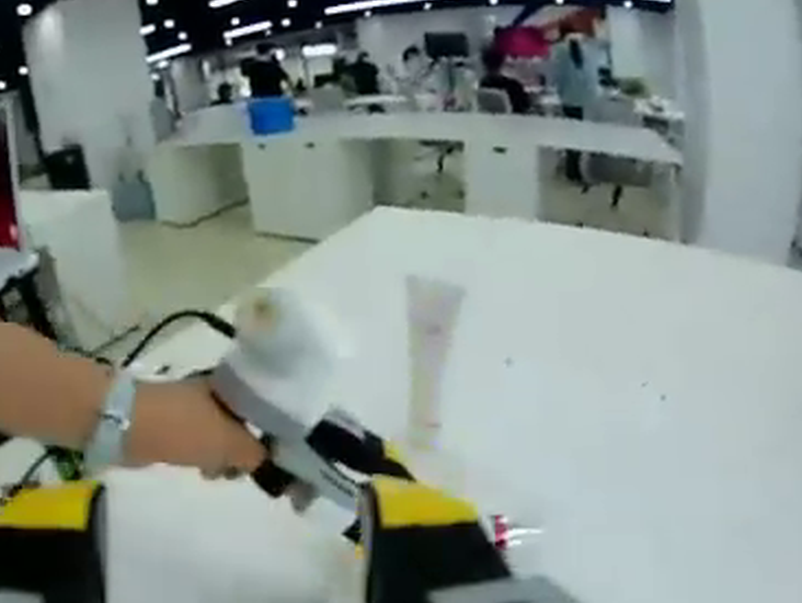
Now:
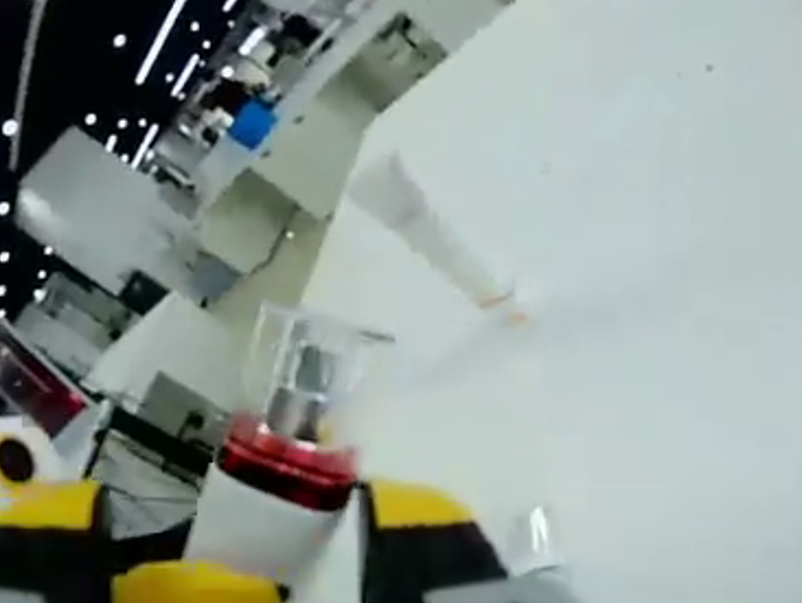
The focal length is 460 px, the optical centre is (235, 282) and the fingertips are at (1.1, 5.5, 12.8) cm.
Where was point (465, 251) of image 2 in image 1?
[440, 381]
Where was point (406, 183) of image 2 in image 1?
[452, 310]
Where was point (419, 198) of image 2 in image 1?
[450, 326]
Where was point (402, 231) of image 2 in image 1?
[418, 334]
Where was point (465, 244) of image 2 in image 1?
[443, 376]
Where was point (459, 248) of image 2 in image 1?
[439, 377]
